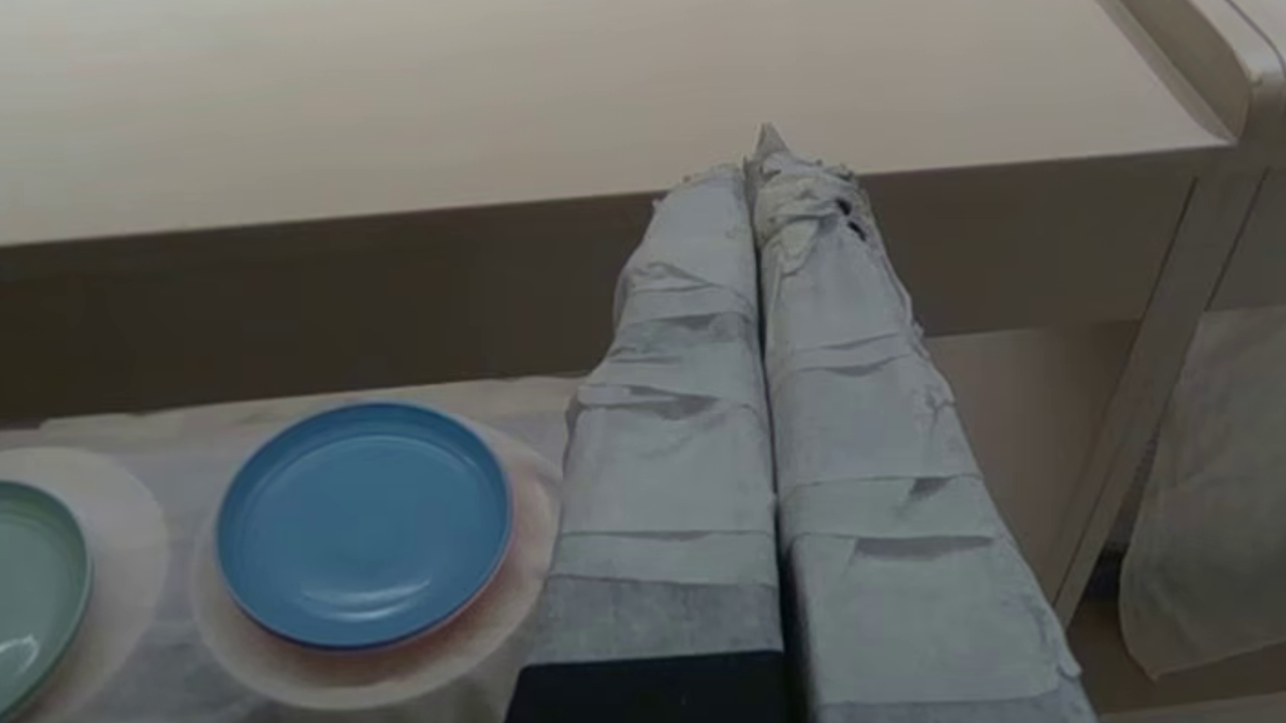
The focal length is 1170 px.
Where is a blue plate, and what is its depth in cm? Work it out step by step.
Position in the image: (363, 529)
Edge pixels: (217, 525), (510, 525)
Span in pixels = 510 - 217 = 293 px
True span: about 19.1 cm
Depth = focal length * true span / span in pixels = 1170 * 19.1 / 293 = 76.3 cm
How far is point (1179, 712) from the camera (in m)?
0.777
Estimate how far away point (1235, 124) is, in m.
0.428
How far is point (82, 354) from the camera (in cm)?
42.6
